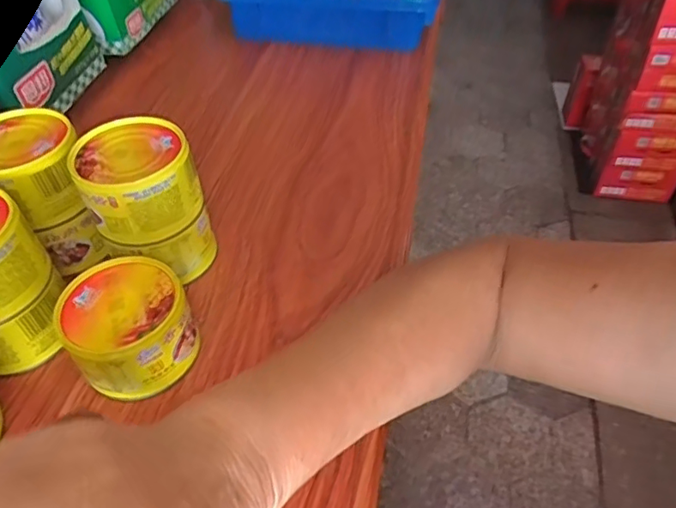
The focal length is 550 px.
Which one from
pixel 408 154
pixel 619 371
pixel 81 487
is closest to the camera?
pixel 81 487

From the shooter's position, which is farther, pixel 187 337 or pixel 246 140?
pixel 246 140

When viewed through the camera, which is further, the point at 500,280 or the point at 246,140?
the point at 246,140

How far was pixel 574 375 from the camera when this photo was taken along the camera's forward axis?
29.3 cm

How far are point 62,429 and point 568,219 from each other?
1.607m

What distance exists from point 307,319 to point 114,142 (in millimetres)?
171

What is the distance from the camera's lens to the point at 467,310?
0.317 metres

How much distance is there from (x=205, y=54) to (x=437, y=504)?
2.979 feet

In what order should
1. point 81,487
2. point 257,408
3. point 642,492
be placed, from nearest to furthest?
point 81,487 → point 257,408 → point 642,492

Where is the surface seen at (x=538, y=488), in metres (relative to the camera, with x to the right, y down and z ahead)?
(0.399, 0.467, 1.087)

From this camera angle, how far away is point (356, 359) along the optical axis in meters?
0.269

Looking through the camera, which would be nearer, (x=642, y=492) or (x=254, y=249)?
(x=254, y=249)

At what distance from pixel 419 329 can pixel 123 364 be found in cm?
16.7

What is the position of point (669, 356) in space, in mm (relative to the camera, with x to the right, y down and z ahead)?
(147, 45, 242)

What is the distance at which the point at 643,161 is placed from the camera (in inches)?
60.64

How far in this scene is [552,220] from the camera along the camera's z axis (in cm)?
158.6

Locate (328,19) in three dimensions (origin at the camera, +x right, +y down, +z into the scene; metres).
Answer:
(-0.010, -0.264, 0.613)

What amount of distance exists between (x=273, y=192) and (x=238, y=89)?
18.6 cm

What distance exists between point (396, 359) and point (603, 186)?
5.132 ft

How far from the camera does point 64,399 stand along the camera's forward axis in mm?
335

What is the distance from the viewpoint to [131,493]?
14.1cm

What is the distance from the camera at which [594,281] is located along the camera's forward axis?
0.283 metres

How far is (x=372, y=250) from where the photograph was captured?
16.37 inches
